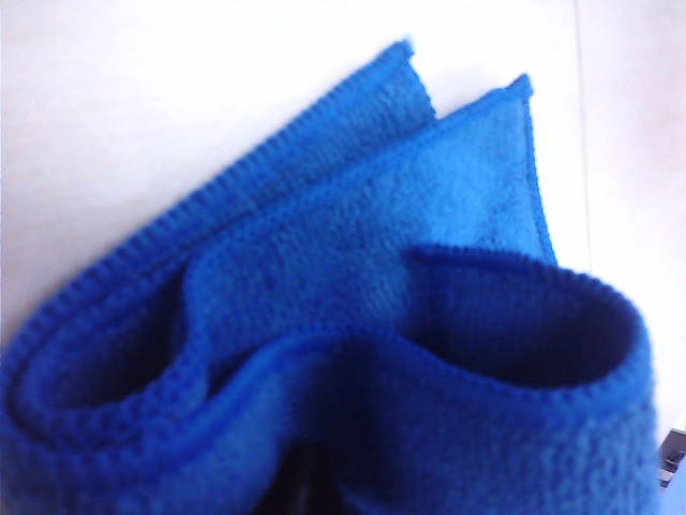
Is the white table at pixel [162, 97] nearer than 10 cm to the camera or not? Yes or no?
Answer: Yes.
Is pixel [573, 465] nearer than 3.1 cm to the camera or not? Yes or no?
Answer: No.
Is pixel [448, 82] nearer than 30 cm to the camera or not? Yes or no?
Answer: Yes.
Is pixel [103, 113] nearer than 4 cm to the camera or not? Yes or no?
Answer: No.
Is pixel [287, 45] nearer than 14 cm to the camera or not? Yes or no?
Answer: Yes.
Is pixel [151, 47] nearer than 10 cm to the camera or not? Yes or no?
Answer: Yes.
